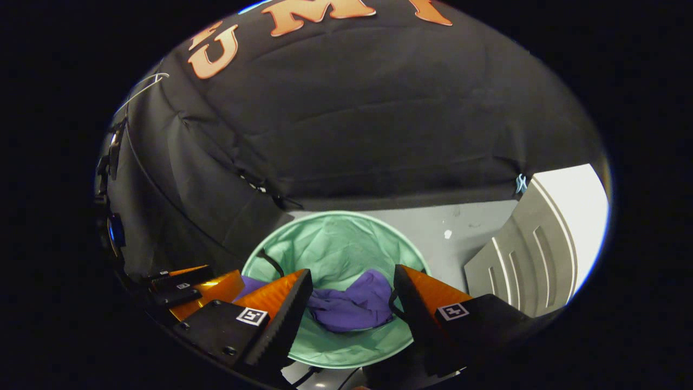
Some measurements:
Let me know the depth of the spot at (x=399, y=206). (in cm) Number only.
105.0
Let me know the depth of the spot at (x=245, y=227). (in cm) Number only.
84.6
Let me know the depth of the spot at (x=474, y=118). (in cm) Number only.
51.8
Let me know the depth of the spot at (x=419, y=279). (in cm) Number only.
12.0
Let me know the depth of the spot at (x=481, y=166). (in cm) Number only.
72.2
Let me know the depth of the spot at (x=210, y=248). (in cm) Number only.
65.9
